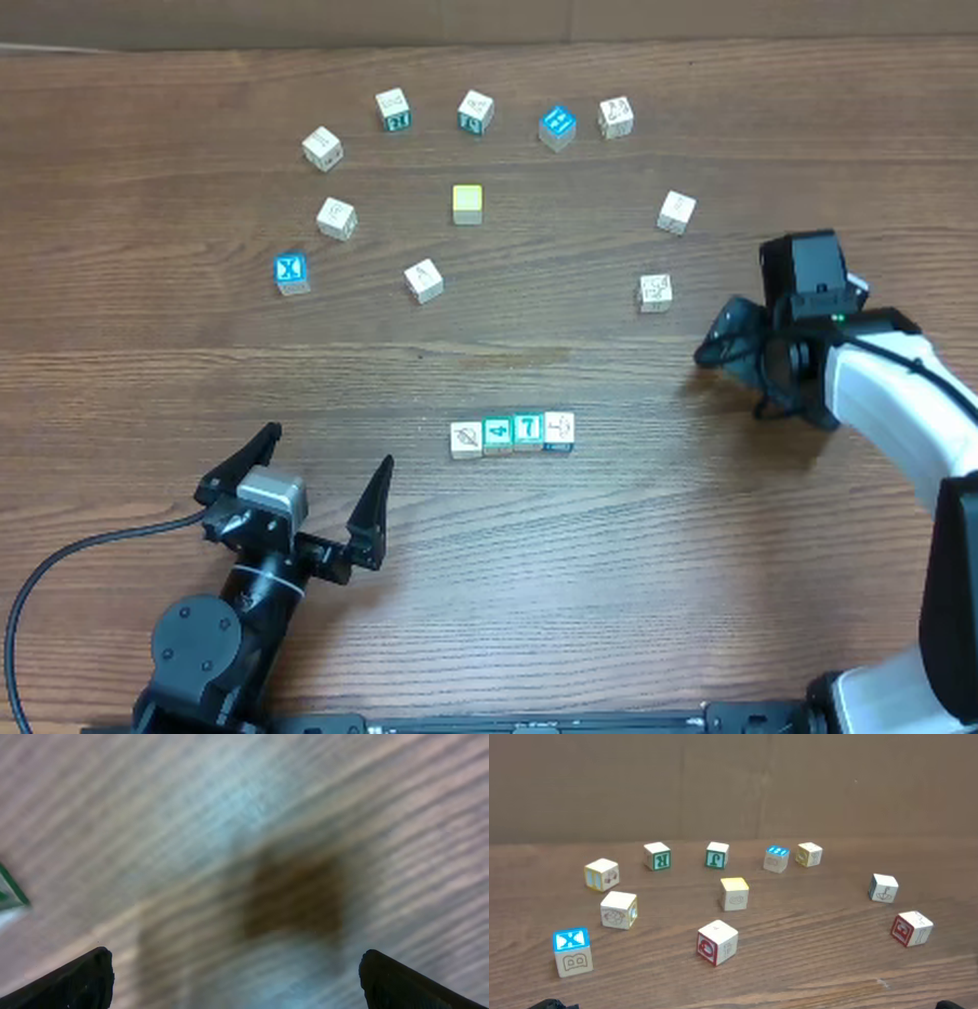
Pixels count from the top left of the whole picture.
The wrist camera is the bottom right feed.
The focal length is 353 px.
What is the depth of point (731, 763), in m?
0.596
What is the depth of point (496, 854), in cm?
50.9
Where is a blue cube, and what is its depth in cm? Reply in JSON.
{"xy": [572, 941], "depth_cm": 31.8}
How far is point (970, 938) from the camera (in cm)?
45.3
